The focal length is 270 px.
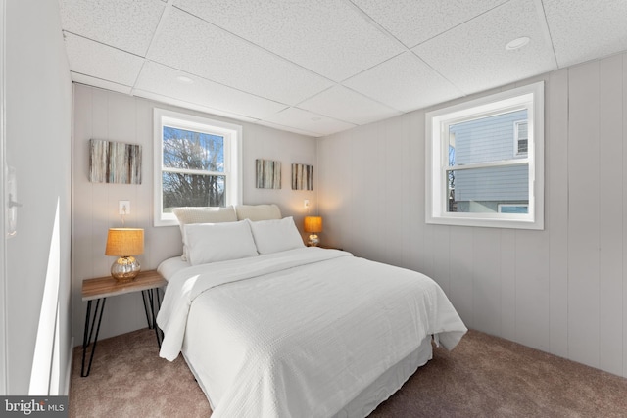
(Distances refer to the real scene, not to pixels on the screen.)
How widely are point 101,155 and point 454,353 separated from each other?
141 inches

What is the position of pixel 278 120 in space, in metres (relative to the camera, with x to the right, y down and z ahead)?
(-0.45, -1.13, 3.47)

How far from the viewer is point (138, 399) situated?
5.74ft

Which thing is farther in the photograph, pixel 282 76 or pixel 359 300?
pixel 282 76

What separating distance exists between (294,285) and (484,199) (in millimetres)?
2203

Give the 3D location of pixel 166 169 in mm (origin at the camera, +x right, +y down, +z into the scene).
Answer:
(-1633, -434, 3000)

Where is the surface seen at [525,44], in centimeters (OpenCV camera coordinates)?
(144, -111, 183)

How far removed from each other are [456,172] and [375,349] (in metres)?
2.27

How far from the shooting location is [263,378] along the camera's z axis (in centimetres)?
115

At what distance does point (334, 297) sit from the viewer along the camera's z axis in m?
1.73

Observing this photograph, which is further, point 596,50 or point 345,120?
point 345,120

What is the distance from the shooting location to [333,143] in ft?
13.5

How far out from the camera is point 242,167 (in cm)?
347

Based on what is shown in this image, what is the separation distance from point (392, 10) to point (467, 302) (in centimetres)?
266

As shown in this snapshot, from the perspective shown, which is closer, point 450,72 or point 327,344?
point 327,344

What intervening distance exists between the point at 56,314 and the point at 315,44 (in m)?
2.19

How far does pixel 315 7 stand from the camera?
4.93 ft

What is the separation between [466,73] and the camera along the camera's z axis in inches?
88.2

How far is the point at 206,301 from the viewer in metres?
1.67

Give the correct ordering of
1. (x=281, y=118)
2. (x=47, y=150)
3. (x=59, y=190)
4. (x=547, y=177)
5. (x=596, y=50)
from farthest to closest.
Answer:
(x=281, y=118) > (x=547, y=177) > (x=596, y=50) > (x=59, y=190) > (x=47, y=150)

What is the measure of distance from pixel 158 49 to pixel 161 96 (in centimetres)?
92

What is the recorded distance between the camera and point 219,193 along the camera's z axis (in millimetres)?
3432

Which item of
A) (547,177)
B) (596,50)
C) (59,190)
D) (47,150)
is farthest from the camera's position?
(547,177)
